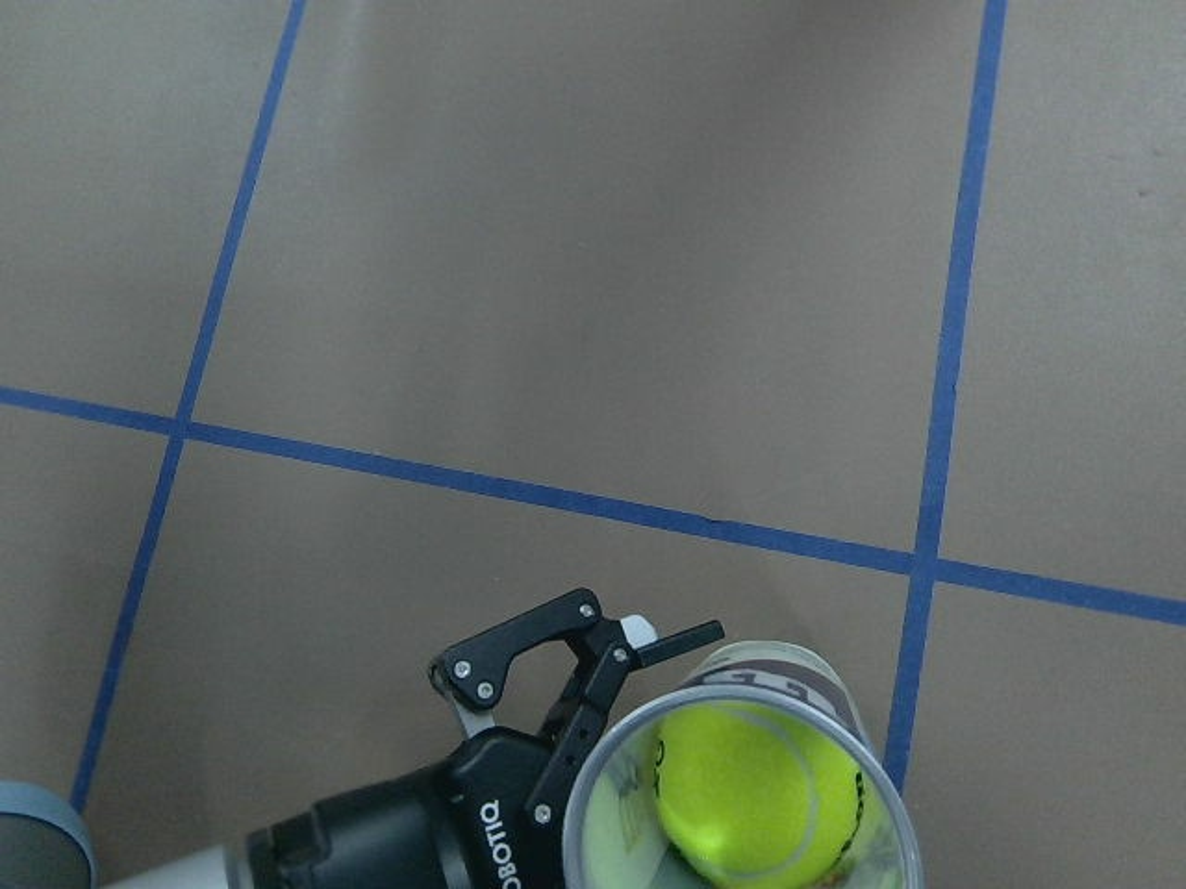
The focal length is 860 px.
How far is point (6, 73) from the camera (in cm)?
56.5
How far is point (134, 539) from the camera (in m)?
0.477
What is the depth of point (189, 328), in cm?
49.5
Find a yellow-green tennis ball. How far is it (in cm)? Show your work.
Pixel: (760, 791)
Endpoints: (656, 795), (860, 795)
Size in the image = 860 − 656 = 204 px
Actual size ≈ 6.1 cm
Depth = focal length × actual size / size in the image = 860 × 6.1 / 204 = 25.7 cm
